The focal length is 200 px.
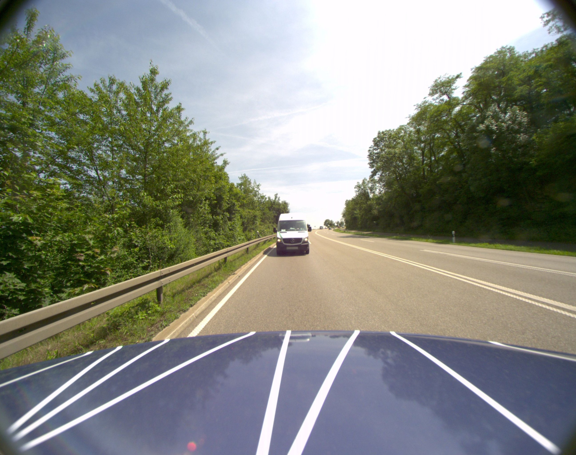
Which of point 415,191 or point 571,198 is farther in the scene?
point 415,191

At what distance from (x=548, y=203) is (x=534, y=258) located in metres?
13.6

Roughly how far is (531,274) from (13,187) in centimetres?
1398

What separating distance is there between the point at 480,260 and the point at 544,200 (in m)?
17.2

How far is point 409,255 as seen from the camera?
11196 millimetres

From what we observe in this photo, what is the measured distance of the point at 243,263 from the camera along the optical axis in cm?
912

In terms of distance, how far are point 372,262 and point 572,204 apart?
20.3 m

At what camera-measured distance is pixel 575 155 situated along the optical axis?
13.1 metres

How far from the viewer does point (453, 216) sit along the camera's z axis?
83.5 feet

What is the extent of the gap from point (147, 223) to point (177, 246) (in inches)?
49.8

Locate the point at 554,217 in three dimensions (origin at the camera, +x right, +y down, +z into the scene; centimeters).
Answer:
(2206, -102, 1680)

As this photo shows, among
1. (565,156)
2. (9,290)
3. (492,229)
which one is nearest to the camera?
(9,290)

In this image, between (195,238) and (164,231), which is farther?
(195,238)

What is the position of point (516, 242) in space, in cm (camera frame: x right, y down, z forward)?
(1867, 105, 1663)

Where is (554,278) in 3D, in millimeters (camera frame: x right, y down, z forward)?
(7818, 1430, 5954)

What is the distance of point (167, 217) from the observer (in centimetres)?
784

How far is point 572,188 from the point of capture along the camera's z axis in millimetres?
16706

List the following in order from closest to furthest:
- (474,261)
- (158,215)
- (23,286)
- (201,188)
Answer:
(23,286) → (158,215) → (474,261) → (201,188)

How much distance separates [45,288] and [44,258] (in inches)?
20.6

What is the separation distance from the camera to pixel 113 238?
4.43 m

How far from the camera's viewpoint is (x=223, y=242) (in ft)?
43.9

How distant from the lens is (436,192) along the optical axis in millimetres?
27629
